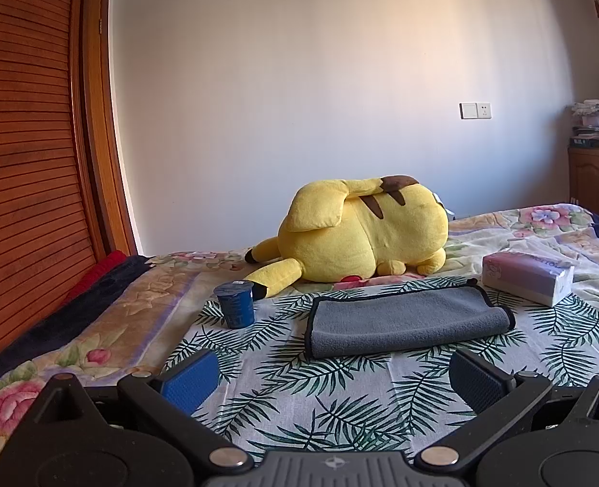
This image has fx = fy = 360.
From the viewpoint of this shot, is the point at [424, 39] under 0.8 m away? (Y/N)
N
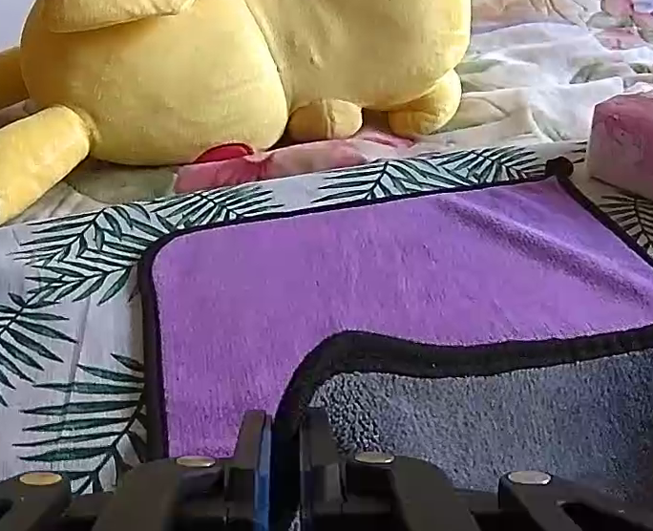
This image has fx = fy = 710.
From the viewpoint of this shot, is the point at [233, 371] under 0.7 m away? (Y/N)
Y
